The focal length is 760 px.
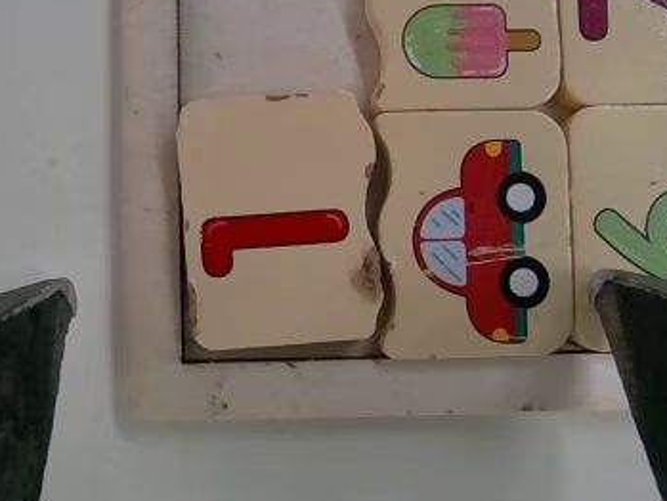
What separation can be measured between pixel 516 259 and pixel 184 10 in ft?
0.20

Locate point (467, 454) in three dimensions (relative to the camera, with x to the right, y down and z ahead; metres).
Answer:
(0.019, 0.030, 0.113)

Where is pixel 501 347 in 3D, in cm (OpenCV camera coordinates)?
(2.3, 1.3, 10.9)

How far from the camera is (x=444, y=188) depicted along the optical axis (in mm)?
109

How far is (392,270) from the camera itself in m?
0.11

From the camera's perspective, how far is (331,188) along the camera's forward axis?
0.11 metres

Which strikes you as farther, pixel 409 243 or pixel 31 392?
pixel 409 243

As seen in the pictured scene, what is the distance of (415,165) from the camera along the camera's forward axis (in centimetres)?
10.8

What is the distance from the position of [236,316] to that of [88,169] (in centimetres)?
3.1

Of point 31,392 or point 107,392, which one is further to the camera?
point 107,392

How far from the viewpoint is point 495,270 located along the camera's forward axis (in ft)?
0.36

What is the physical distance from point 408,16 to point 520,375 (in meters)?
0.05

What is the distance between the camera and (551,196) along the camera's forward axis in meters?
0.11

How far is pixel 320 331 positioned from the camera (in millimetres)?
106

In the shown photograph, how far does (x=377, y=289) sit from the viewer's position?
0.11 metres

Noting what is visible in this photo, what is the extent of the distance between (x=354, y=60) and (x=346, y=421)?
52 mm

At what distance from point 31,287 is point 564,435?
0.256 ft

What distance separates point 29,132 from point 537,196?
2.94 inches

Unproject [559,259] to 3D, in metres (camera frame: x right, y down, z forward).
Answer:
(0.032, 0.001, 0.110)

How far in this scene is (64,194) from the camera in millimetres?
108
